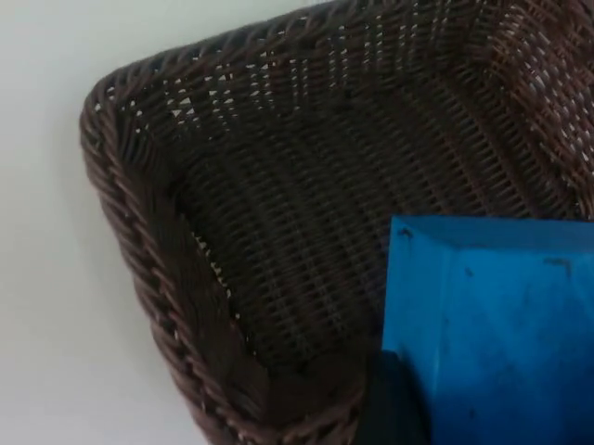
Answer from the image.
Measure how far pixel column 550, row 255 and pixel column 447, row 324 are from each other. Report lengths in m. 0.020
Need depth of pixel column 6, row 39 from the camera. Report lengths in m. 0.338
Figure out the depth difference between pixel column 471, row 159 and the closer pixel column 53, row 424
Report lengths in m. 0.063
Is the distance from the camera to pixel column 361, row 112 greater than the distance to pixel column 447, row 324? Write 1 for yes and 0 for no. 1
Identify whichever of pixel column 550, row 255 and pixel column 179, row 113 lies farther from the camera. pixel column 179, row 113
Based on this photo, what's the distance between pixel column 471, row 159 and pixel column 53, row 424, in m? 0.273
